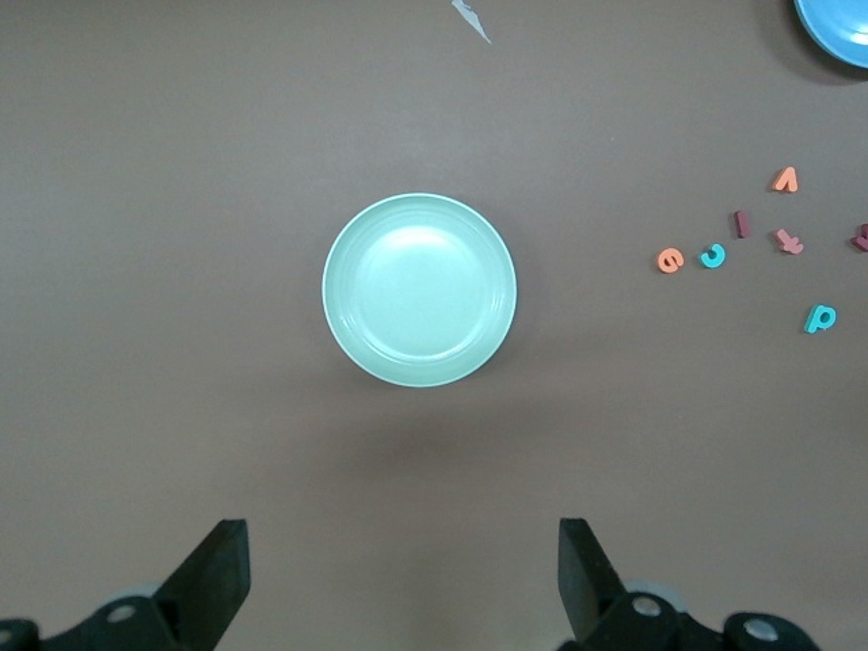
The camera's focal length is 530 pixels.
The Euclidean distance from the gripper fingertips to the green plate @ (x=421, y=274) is 40.3 cm.
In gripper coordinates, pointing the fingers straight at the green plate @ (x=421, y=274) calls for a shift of 0.8 cm left and 8.7 cm up.
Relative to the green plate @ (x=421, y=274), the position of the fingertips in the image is lower.
